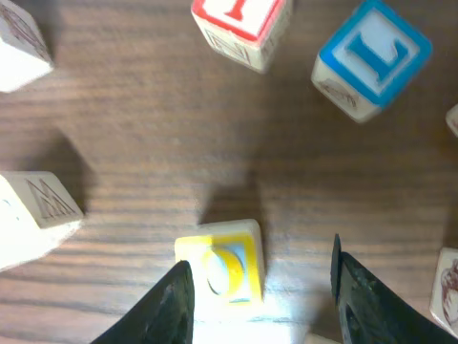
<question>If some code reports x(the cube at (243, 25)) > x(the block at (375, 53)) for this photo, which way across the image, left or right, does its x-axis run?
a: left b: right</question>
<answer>a</answer>
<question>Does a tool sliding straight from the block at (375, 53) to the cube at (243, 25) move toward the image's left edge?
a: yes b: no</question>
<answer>a</answer>
